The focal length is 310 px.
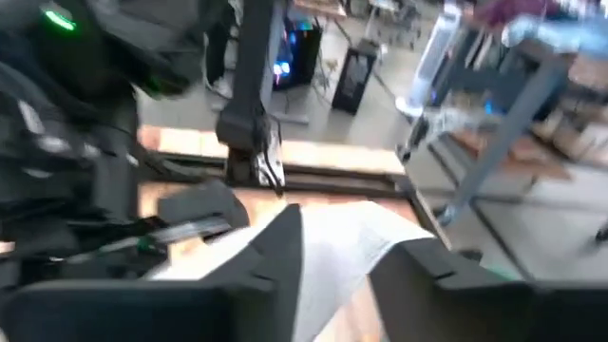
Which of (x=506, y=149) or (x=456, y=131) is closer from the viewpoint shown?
(x=506, y=149)

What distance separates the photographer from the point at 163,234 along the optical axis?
0.537 feet

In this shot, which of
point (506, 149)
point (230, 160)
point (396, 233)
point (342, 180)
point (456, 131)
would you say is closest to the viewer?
point (396, 233)

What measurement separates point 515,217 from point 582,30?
3.807 ft

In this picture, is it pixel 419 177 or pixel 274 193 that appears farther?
pixel 419 177

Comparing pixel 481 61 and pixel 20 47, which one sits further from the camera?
pixel 481 61

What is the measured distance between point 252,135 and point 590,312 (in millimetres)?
497

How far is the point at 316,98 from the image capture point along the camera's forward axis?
8.664 ft

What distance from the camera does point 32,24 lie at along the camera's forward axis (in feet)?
0.454

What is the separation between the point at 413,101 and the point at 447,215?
147.3cm

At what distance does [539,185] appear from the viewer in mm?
2246

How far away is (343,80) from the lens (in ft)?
7.917

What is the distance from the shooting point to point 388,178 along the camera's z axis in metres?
0.695

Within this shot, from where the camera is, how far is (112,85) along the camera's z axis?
18.9 cm

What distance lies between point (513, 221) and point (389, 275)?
7.165 feet

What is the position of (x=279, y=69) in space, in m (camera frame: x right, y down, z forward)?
(-0.188, -0.793, 2.468)

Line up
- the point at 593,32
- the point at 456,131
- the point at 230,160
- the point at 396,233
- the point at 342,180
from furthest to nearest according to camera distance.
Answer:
1. the point at 456,131
2. the point at 593,32
3. the point at 342,180
4. the point at 230,160
5. the point at 396,233

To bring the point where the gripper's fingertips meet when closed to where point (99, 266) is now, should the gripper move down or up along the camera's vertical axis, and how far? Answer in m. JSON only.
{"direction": "down", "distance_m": 0.029}

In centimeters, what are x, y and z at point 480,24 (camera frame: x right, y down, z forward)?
(83.5, -68.1, 143.7)

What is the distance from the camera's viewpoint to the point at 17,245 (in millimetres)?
150

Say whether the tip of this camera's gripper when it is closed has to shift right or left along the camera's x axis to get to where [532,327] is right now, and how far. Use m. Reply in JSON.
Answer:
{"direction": "right", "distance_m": 0.017}

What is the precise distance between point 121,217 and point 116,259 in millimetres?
26

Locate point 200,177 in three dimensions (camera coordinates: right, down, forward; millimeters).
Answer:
(-190, 16, 572)

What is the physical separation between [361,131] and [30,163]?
2309mm

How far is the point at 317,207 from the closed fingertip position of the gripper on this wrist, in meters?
0.495

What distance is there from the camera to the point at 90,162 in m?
0.163

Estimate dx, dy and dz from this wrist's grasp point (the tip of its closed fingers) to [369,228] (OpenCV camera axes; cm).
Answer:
(0.9, 0.0, -1.6)
